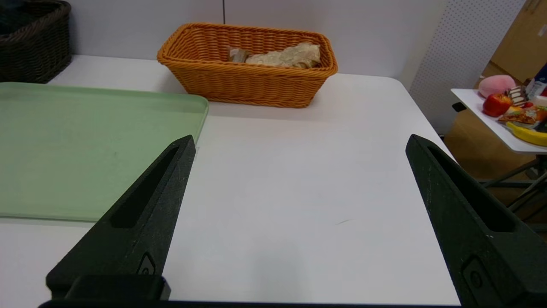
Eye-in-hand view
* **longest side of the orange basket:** 277mm.
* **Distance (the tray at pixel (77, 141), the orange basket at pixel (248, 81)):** 267mm.
